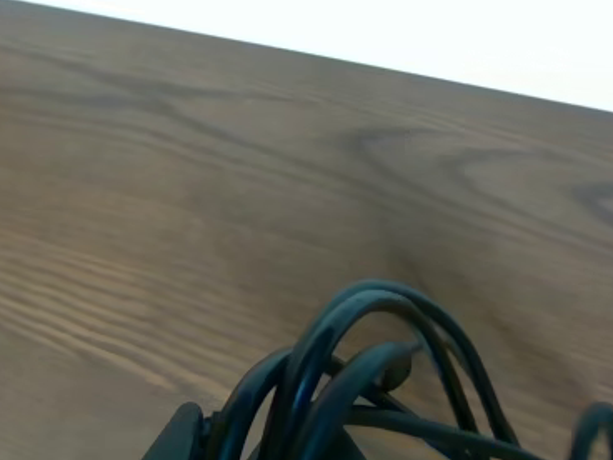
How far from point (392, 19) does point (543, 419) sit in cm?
34.7

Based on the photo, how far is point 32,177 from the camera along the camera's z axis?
0.460 m

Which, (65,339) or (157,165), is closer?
(65,339)

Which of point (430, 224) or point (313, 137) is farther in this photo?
point (313, 137)

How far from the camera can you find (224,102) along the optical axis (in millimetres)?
511

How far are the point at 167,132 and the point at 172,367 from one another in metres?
0.221

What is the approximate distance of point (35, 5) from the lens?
581mm

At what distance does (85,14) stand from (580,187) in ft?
1.702

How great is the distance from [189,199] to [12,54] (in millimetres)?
274

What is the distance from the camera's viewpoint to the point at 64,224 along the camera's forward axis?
1.433 ft

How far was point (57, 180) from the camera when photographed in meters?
0.459

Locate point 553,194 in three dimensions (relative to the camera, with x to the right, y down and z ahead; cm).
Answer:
(20.2, -2.9, 46.7)

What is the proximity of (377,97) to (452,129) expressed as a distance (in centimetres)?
7.5

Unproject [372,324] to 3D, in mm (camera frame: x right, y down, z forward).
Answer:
(47, 69, 402)

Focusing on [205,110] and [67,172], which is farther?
[205,110]

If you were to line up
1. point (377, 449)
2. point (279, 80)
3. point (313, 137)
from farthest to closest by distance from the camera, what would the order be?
1. point (279, 80)
2. point (313, 137)
3. point (377, 449)

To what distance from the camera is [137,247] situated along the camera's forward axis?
0.428 meters

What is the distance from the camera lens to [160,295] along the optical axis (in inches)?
16.01

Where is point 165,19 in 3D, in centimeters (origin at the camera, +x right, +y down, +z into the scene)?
(-14.8, -22.0, 55.8)

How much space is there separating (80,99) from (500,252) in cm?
40.4

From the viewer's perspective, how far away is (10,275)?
1.346ft

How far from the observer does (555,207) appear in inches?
18.10

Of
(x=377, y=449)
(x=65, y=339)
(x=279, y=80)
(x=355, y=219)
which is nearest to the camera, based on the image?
(x=377, y=449)
